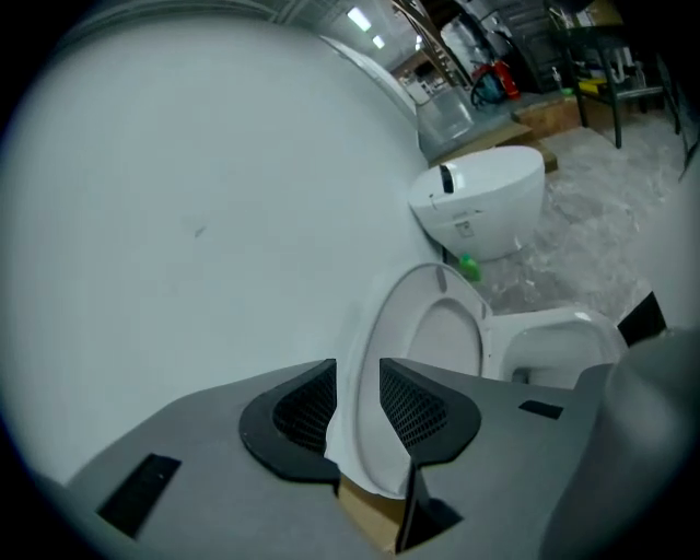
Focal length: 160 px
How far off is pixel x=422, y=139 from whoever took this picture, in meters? It's 1.400 m away.
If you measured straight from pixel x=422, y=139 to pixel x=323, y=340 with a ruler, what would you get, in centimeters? approx 214.0 cm
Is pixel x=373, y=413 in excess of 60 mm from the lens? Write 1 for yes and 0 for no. 1
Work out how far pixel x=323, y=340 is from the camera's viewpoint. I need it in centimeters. 34.2 cm, roughly.
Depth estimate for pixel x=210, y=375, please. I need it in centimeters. Around 18.9 cm.
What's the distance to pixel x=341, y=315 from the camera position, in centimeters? I'd say 39.0 cm.
